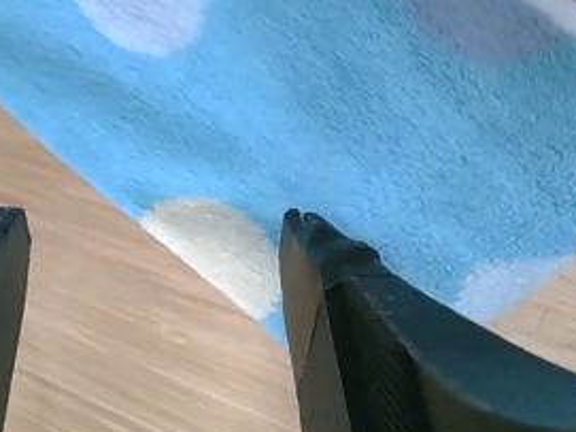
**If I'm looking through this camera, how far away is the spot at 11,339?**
~12.3 centimeters

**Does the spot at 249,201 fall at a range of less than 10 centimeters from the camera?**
nope

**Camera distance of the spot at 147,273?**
~29.5 centimeters

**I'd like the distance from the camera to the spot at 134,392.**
~33.7 centimeters

